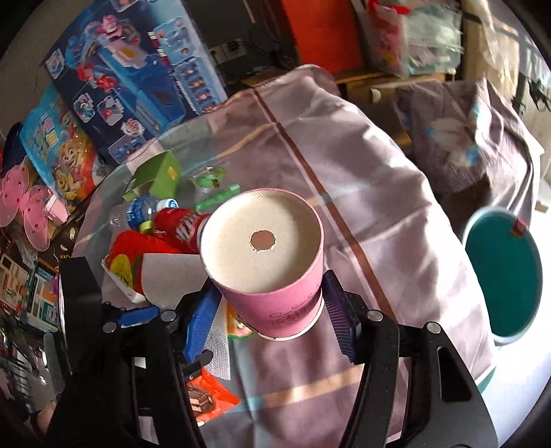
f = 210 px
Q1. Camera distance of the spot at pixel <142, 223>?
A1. 27.1 centimeters, roughly.

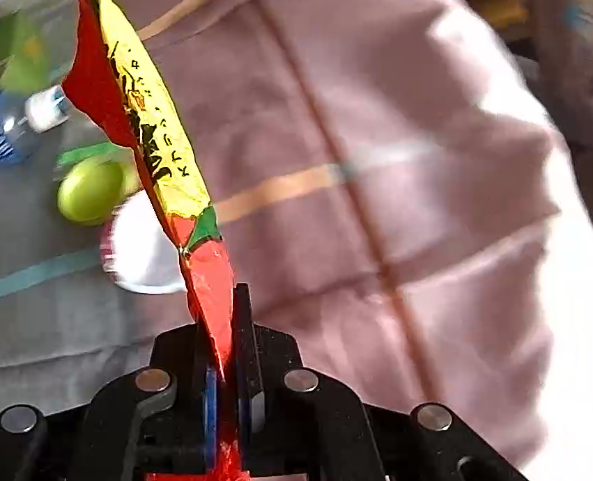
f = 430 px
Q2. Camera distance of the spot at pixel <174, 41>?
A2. 32.7 centimeters, roughly.

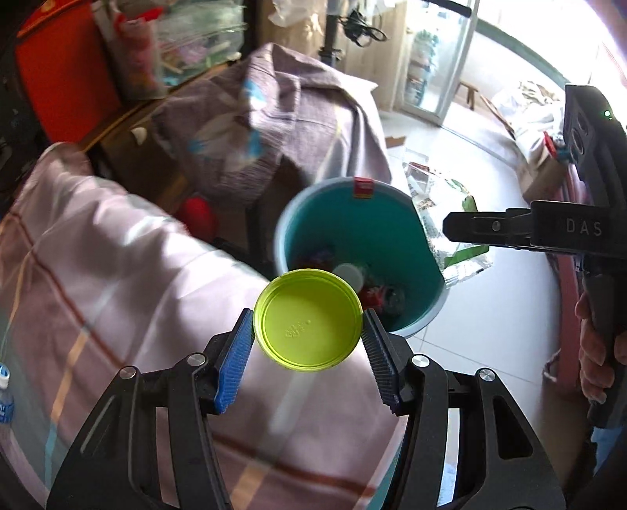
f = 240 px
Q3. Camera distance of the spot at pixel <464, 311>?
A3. 68.2 centimeters, roughly.

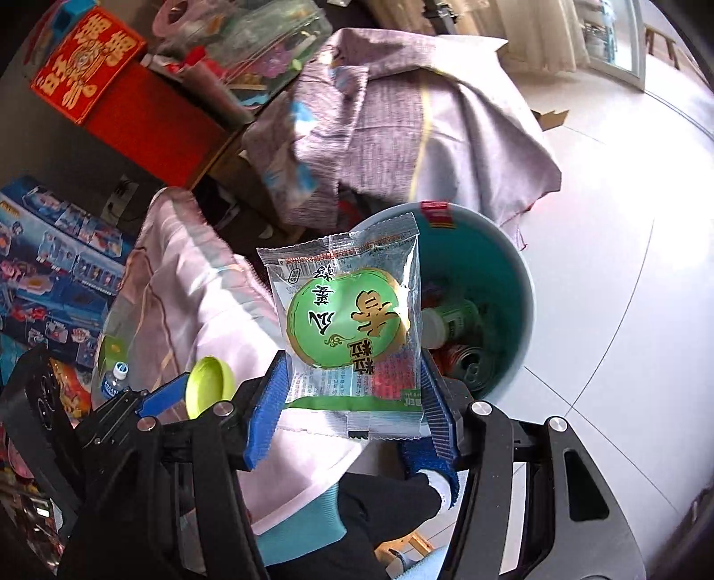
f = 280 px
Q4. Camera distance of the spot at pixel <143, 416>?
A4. 14.9 centimeters, roughly.

